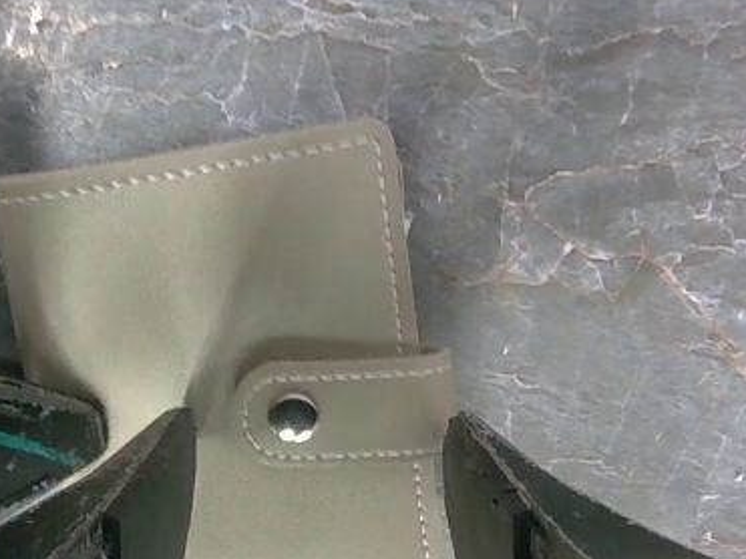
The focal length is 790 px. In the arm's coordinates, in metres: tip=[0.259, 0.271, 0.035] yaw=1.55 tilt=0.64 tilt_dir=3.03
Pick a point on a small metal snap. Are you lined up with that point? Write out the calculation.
Small metal snap: at (294, 417)
Going straight down, the gripper lands at: (315, 421)
Gap right in the picture ≈ -0.004 m
Gap up in the picture ≈ 0.001 m
Picture right, in the arm's axes = (cos(yaw), sin(yaw)) = (cos(1.55), sin(1.55)) = (0.021, 1.000)
Picture up, in the arm's axes = (-sin(yaw), cos(yaw)) = (-1.000, 0.021)
Move = gap right * picture right + gap up * picture up = -0.004 * (0.021, 1.000) + 0.001 * (-1.000, 0.021) = (-0.001, -0.004) m
New position = tip + move = (0.259, 0.271) + (-0.001, -0.004) = (0.258, 0.267) m
Length of the move = sqrt((-0.001)^2 + (-0.004)^2) = 0.004 m
Lined up (within 0.02 m)? 0.004 < 0.02, so yes
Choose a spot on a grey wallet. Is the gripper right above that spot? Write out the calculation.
Grey wallet: at (222, 280)
Going straight down, the gripper lands at: (315, 421)
Gap right in the picture ≈ -0.018 m
Gap up in the picture ≈ 0.028 m
Picture right, in the arm's axes = (cos(yaw), sin(yaw)) = (cos(1.55), sin(1.55)) = (0.021, 1.000)
Picture up, in the arm's axes = (-sin(yaw), cos(yaw)) = (-1.000, 0.021)
Move = gap right * picture right + gap up * picture up = -0.018 * (0.021, 1.000) + 0.028 * (-1.000, 0.021) = (-0.028, -0.017) m
New position = tip + move = (0.259, 0.271) + (-0.028, -0.017) = (0.231, 0.254) m
Length of the move = sqrt((-0.028)^2 + (-0.017)^2) = 0.033 m
Lined up (within 0.02 m)? 0.033 >= 0.02, so no
